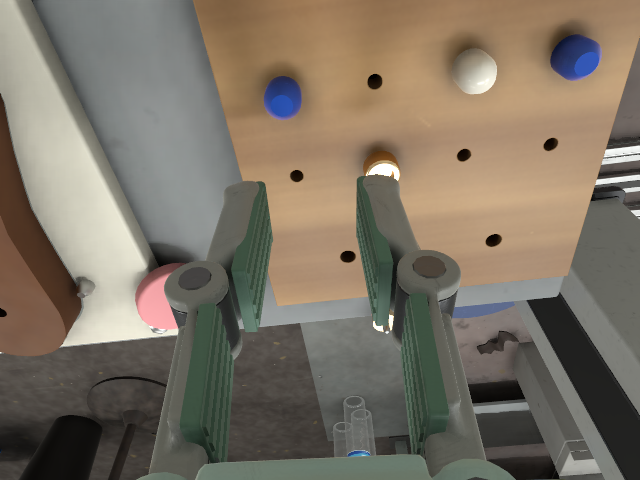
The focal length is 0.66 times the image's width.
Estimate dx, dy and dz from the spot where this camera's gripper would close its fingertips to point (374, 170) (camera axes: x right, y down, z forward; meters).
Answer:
(0.024, -0.027, 0.040)

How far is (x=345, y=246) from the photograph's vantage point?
0.212 metres

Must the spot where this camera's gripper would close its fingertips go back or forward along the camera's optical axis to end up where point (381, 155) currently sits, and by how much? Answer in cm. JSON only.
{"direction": "forward", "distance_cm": 4.1}

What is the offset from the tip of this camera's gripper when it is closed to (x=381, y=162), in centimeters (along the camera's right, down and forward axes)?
(2.7, -3.0, 3.8)

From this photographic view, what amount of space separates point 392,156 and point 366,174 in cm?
1.4

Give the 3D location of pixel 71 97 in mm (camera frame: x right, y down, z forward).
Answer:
(-101, -58, 175)

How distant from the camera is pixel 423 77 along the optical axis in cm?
16.3

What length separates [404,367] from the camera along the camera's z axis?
0.340ft

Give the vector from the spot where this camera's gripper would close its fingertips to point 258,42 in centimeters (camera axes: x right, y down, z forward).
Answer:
(-2.0, -6.9, 1.8)

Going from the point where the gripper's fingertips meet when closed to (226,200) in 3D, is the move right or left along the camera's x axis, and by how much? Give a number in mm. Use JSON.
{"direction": "left", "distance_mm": 27}

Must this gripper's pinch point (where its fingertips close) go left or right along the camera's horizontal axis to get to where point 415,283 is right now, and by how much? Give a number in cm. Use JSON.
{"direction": "right", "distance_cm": 2.4}

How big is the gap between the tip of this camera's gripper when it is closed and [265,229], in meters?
0.015

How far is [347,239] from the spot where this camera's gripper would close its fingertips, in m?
0.075

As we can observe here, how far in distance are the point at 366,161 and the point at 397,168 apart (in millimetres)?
14

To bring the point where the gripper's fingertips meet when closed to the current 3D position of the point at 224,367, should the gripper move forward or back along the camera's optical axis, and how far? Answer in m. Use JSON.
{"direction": "back", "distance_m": 0.037}

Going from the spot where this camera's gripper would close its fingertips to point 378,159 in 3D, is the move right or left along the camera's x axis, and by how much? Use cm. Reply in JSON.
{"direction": "right", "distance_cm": 2.6}

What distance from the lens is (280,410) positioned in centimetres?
182.0

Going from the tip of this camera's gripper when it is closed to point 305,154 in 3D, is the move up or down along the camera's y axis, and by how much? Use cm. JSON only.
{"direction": "up", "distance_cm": 3.4}

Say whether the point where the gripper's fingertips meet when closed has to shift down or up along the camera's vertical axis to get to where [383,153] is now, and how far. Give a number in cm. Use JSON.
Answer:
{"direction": "up", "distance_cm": 3.4}
